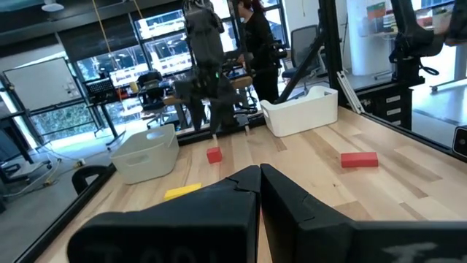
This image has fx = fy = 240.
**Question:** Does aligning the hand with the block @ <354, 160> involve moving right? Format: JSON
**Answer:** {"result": true}

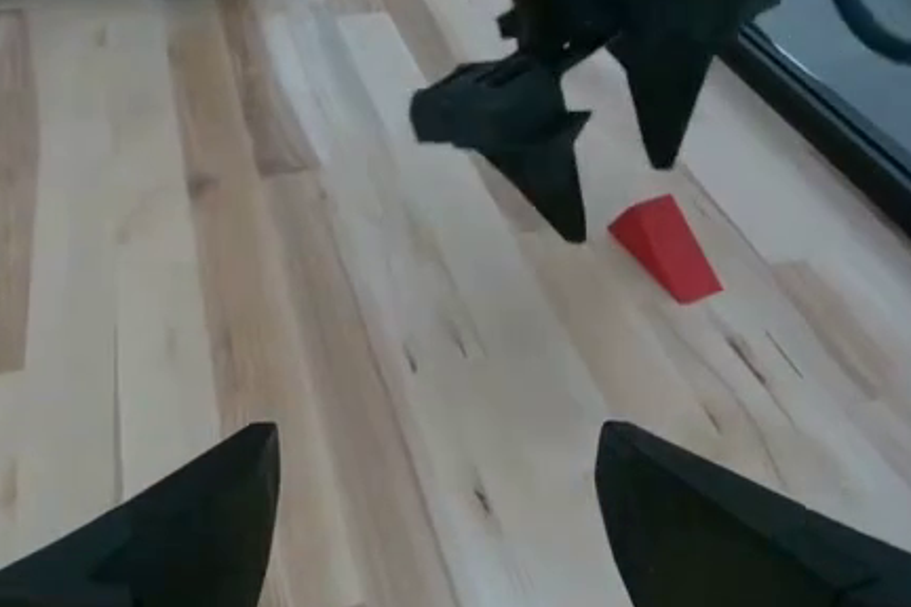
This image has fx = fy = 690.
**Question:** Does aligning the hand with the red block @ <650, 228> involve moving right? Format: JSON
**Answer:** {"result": true}

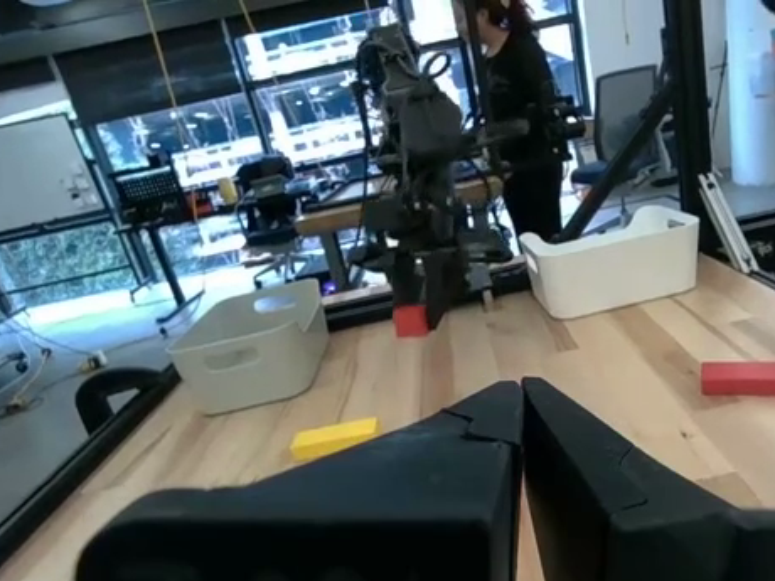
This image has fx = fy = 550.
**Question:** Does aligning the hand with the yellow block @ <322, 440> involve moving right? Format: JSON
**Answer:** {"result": false}

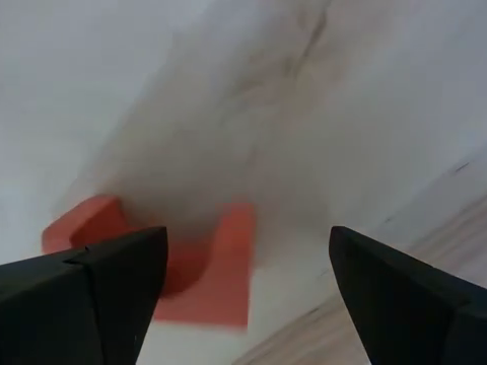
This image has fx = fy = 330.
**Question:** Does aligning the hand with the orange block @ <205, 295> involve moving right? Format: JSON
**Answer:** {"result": false}

